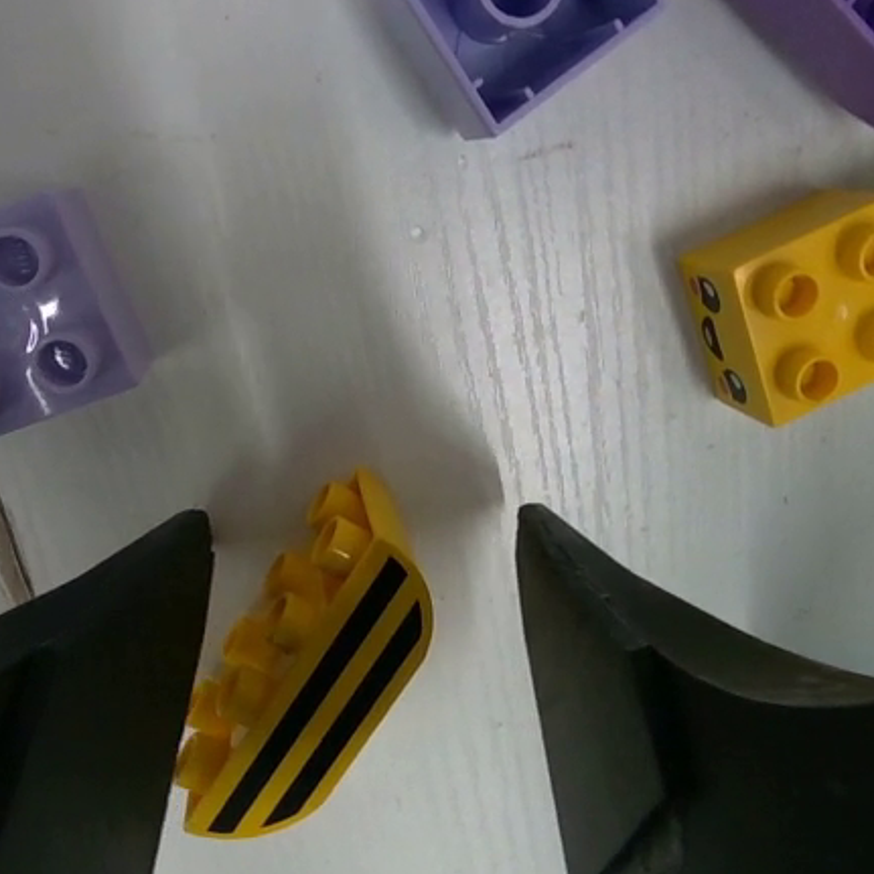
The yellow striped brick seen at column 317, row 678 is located 3.3 cm from the end effector's fingertips.
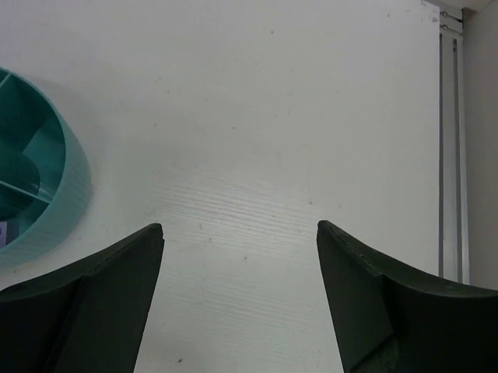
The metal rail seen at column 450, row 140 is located 43.1 cm from the end effector's fingertips.
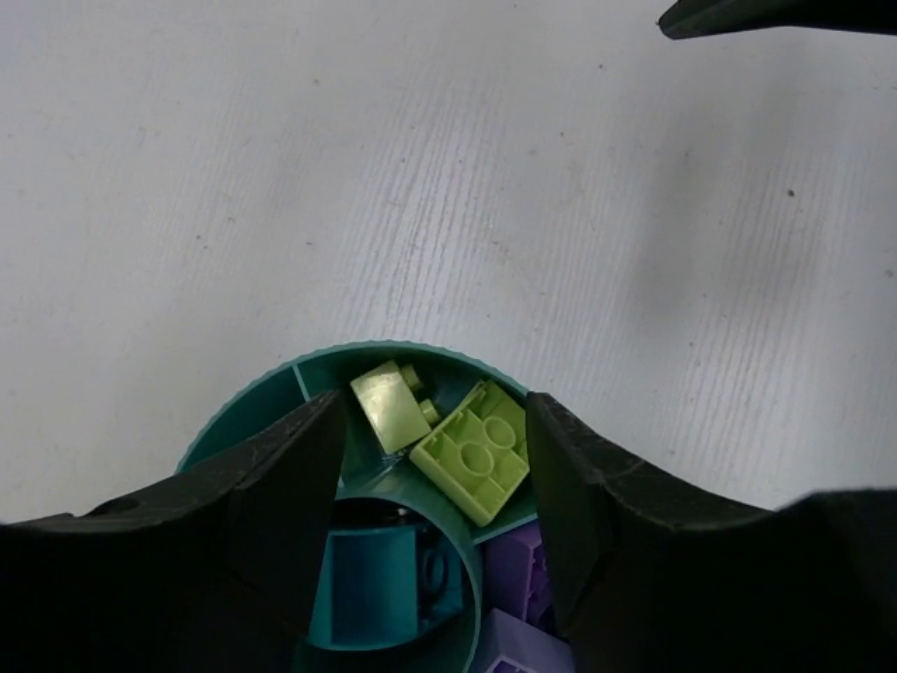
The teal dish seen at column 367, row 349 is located 4.1 cm from the end effector's fingertips.
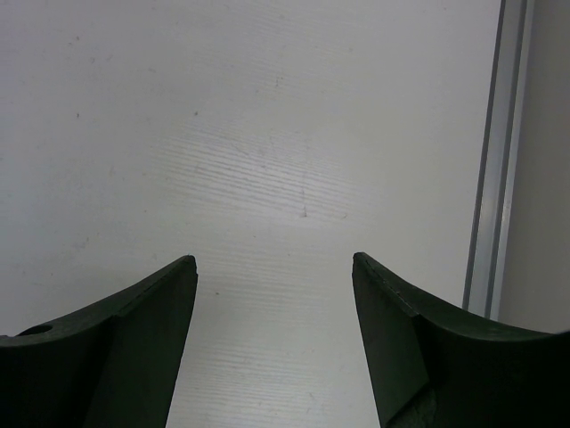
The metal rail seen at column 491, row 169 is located 31.9 cm from the end effector's fingertips.
